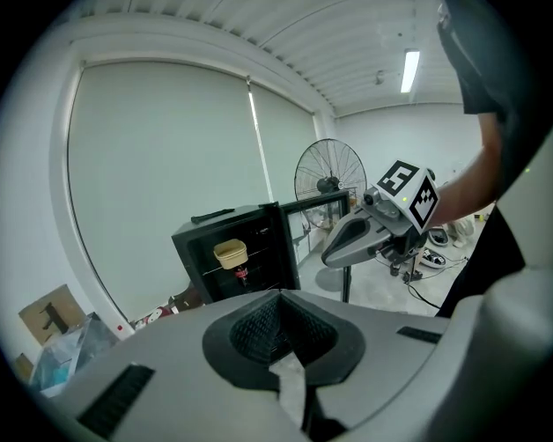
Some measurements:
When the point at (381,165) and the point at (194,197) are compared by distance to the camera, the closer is the point at (194,197).
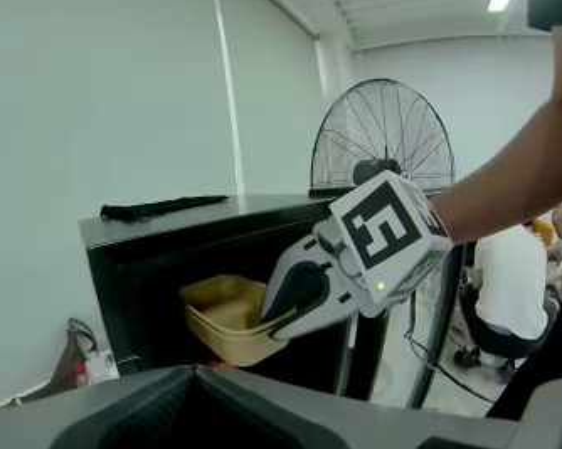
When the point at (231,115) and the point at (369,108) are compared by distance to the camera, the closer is the point at (369,108).
